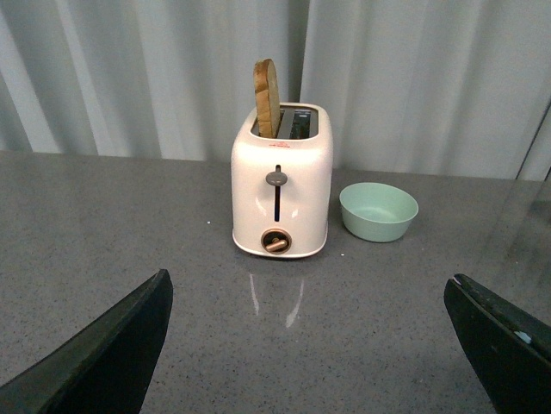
The gap from the gripper tips to the toaster is around 29.3 cm.
